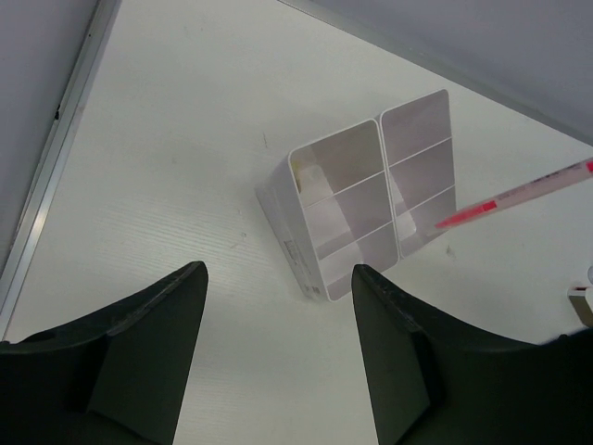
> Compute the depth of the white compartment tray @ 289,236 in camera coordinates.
about 37.8cm
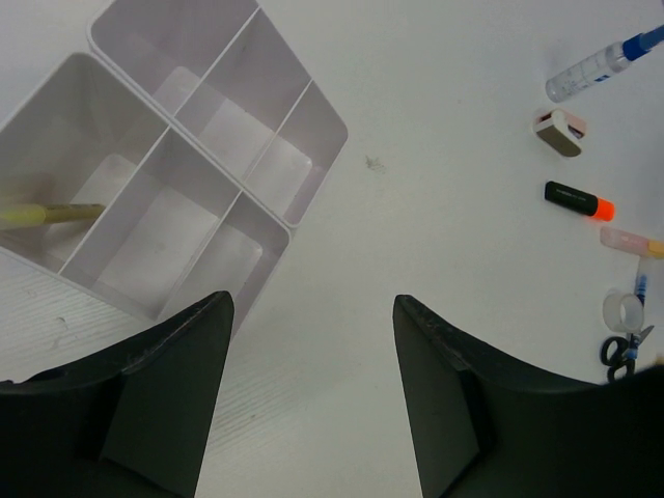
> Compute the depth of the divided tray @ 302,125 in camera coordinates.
about 32.3cm
